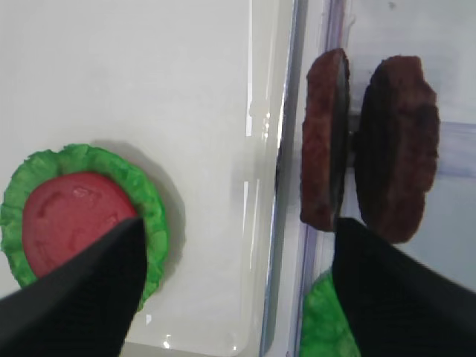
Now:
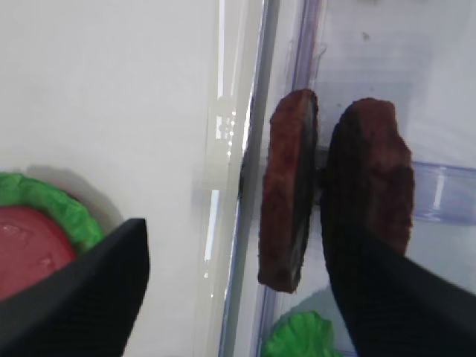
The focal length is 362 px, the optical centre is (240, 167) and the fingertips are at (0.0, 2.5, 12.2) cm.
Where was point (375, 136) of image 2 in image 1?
[402, 83]
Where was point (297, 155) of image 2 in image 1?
[332, 100]
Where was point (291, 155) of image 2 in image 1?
[327, 101]
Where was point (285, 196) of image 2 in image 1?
[322, 137]
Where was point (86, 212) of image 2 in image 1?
[144, 176]
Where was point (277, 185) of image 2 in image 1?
[315, 129]
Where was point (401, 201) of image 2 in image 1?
[428, 135]
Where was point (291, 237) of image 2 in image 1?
[330, 176]
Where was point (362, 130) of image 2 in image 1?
[390, 81]
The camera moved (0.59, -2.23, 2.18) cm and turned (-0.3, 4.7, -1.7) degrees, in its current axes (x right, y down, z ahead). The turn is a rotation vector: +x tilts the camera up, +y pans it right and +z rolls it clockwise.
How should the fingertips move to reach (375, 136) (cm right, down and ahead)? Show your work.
Same point in image 1: (402, 83)
Lens distortion: small
With the camera's turn undone = (402, 83) rotated by (0.3, -4.7, 1.7) degrees = (370, 88)
Shift in y = 88 - 136 = -48 px
Pixels from centre = 88 - 167 = -79 px
Depth = (focal length × move down - pixels from centre × move ahead) / shift = (362 × (-2.23) - (-79) × 2.18) / (-48) = (-807.26 - (-172.22)) / (-48) = -635.04 / (-48) = 13.2 cm
Right of the camera = (x - centre x) × depth / focal length = (375 - 240) × 13.2 / 362 = 4.9 cm
Down from the camera = (y - centre y) × depth / focal length = (136 - 167) × 13.2 / 362 = -1.1 cm
From the fingertips = (right, down, depth) - fingertips = (4.9, -1.1, 13.2) - (0.0, 2.5, 12.2) = (4.9, -3.6, 1.0) cm
Between the fingers? no
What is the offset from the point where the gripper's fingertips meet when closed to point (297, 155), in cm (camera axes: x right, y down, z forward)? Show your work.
Same point in image 1: (332, 100)
Lens distortion: small
With the camera's turn undone = (332, 100) rotated by (0.3, -4.7, 1.7) degrees = (303, 101)
Shift in y = 101 - 155 = -54 px
Pixels from centre = 101 - 167 = -66 px
Depth = (focal length × move down - pixels from centre × move ahead) / shift = (362 × (-2.23) - (-66) × 2.18) / (-54) = (-807.26 - (-143.88)) / (-54) = -663.38 / (-54) = 12.3 cm
Right of the camera = (x - centre x) × depth / focal length = (297 - 240) × 12.3 / 362 = 1.9 cm
Down from the camera = (y - centre y) × depth / focal length = (155 - 167) × 12.3 / 362 = -0.4 cm
From the fingertips = (right, down, depth) - fingertips = (1.9, -0.4, 12.3) - (0.0, 2.5, 12.2) = (1.9, -2.9, 0.1) cm
Between the fingers? no
